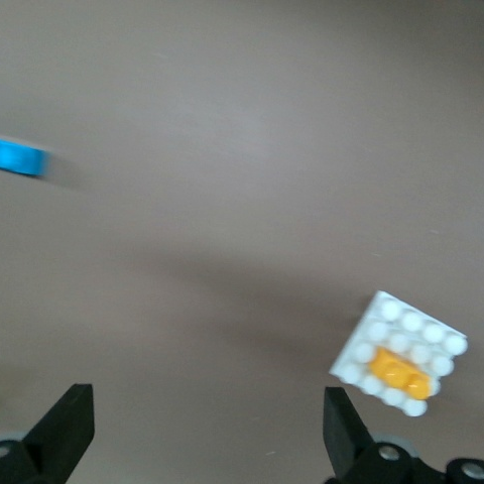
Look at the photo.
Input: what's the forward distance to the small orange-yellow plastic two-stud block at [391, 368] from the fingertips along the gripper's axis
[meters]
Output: Looks like 0.292 m.
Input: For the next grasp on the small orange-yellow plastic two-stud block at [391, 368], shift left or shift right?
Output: It's right for the small orange-yellow plastic two-stud block at [391, 368].
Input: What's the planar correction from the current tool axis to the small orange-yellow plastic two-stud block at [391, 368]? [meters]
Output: To center the small orange-yellow plastic two-stud block at [391, 368] on the tool axis, the gripper moves 0.197 m to the right and 0.110 m down.
